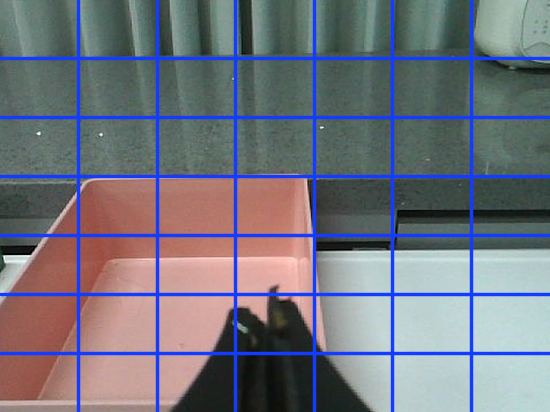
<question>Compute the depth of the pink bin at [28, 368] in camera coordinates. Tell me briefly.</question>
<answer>Somewhere near 45.2 centimetres.</answer>
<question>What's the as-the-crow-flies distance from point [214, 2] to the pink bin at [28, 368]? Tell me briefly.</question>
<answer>About 90.2 centimetres apart.</answer>
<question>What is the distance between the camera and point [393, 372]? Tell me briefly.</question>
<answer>49.2 centimetres.</answer>
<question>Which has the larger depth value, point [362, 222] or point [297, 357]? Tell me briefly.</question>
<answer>That's point [362, 222].</answer>
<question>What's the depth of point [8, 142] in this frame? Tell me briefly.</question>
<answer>Around 74.2 centimetres.</answer>
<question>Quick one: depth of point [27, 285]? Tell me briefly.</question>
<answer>Approximately 45.6 centimetres.</answer>
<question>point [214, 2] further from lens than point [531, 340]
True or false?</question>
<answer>true</answer>
